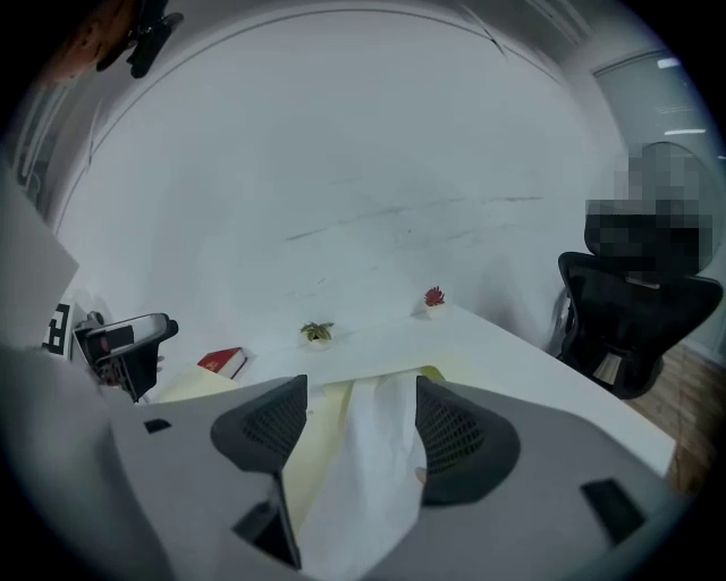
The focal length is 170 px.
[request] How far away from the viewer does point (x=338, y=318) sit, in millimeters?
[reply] ~479mm
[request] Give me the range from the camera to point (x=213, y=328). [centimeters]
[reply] ~44.0cm
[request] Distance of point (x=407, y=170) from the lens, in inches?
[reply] ~16.0in
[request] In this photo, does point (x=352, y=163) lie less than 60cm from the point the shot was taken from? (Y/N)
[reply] Y
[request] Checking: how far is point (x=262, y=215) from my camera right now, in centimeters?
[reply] ~39.1cm
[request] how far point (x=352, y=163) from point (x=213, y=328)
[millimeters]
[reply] ~641mm
